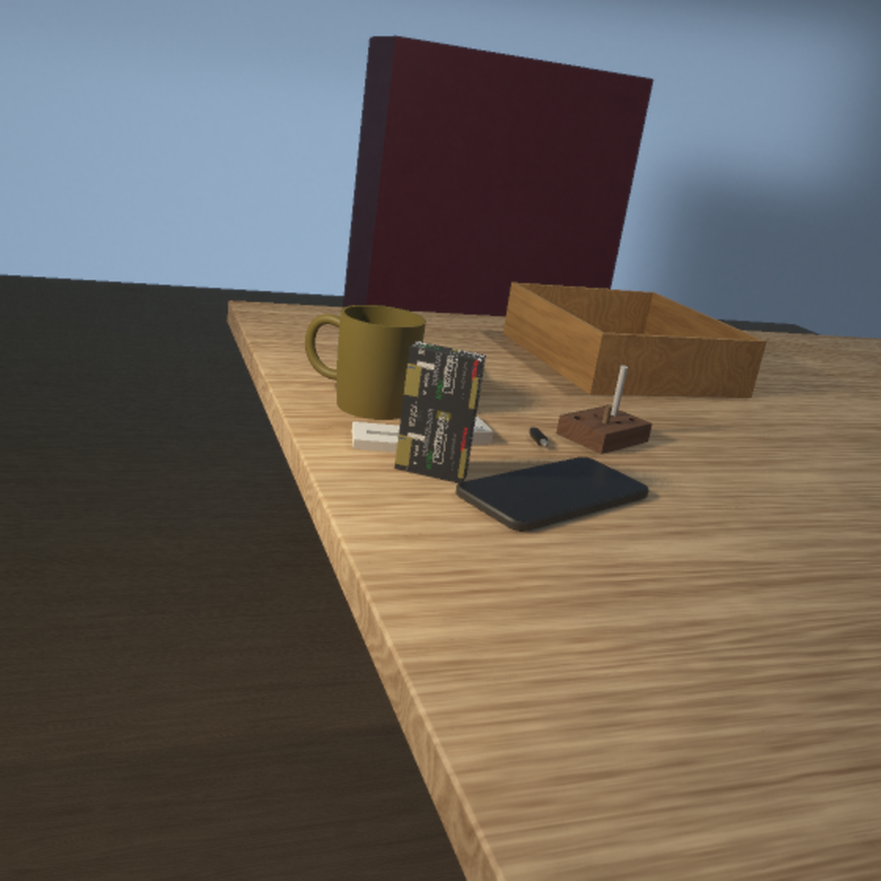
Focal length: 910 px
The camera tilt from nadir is 69 degrees.
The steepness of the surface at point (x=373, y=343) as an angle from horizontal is 89 degrees.
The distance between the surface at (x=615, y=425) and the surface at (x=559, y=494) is 16.9 centimeters.
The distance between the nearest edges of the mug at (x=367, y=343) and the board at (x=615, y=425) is 13.8 centimeters.
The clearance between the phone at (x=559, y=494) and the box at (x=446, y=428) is 0.8 centimeters.
